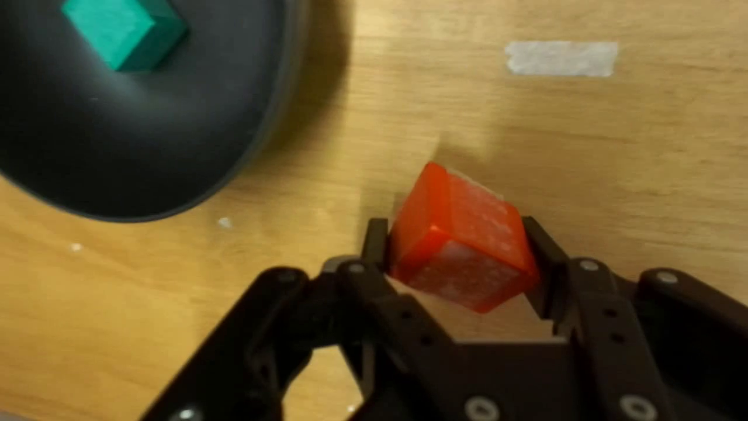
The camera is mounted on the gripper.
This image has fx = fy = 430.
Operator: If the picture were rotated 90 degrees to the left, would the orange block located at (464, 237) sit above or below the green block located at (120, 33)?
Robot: above
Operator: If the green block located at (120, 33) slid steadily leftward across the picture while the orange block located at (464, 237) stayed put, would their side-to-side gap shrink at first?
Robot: no
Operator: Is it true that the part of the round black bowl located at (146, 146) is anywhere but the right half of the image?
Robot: yes
